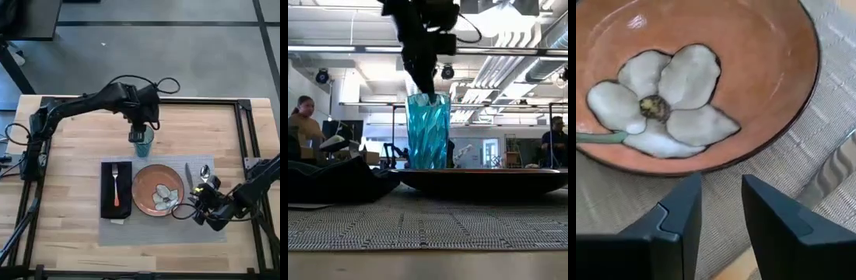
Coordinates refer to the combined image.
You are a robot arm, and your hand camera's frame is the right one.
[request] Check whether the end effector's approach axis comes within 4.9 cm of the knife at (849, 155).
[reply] nope
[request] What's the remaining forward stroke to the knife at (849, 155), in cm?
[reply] 6.4 cm
